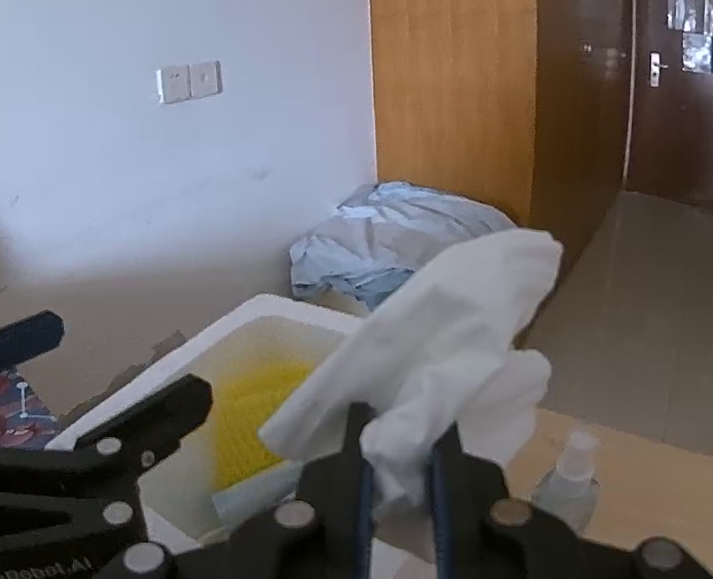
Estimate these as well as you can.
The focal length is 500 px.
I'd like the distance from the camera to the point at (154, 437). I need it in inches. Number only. 5.2
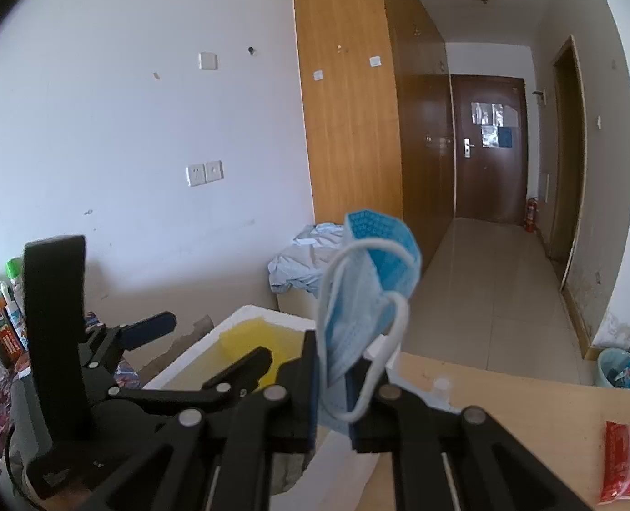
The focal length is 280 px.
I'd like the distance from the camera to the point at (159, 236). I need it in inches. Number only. 37.3
